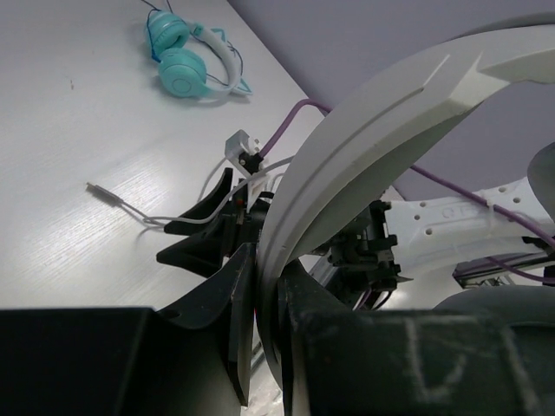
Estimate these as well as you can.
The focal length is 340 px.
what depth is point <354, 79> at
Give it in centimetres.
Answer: Estimated at 77.0cm.
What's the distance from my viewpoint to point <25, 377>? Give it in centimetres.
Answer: Depth: 3.1cm.
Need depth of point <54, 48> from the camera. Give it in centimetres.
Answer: Looks like 56.1cm.
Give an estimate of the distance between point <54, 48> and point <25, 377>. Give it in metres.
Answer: roughly 0.700m
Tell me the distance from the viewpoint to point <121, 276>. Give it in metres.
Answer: Its depth is about 0.487m.
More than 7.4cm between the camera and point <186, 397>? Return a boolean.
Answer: false
